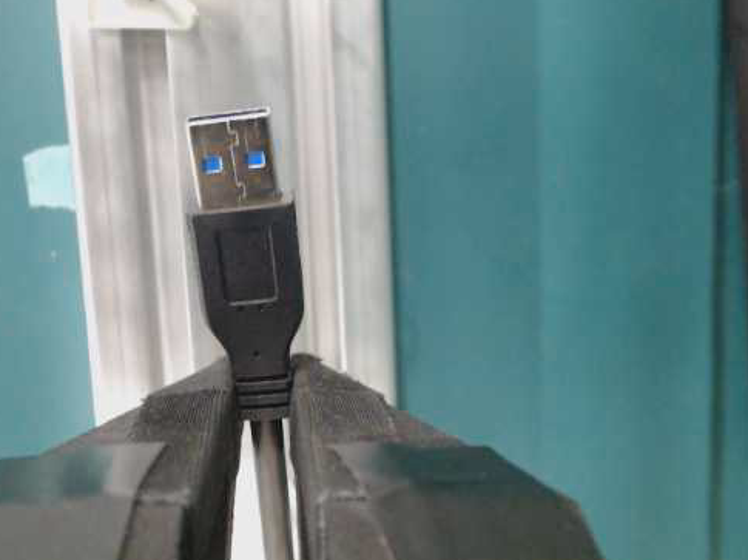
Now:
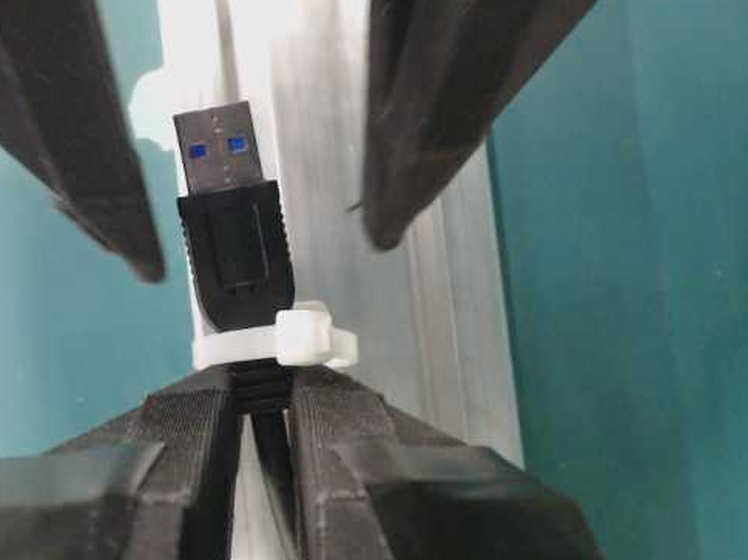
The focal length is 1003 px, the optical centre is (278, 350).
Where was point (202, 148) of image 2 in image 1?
moved
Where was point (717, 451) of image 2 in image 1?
[573, 135]
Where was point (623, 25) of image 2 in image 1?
out of view
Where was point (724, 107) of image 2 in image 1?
out of view
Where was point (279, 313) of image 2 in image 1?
moved
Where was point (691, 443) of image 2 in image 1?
[550, 125]
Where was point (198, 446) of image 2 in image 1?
on the gripper
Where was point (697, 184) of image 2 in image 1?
out of view
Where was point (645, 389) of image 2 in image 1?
[512, 67]
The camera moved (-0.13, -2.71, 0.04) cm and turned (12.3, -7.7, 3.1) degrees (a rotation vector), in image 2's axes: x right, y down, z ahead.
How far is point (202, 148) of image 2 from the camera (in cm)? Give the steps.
Same point in image 1: it moved, so can't triangulate
Depth by eye ≈ 15.4 cm
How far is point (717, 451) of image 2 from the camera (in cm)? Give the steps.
Same point in image 1: (573, 135)
Lens distortion: small
Corrected for the turn = (573, 135) rotated by (-12.3, 7.7, -3.1) degrees = (711, 329)
Disparity in y = 329 - 451 = -122 px
Pixels from centre = 329 - 350 = -21 px
Depth = (focal length · move down - pixels from centre · move ahead) / disparity = (1003 · (-2.71) - (-21) · 0.04) / (-122) = (-2718.13 - (-0.84)) / (-122) = -2717.29 / (-122) = 22.3 cm
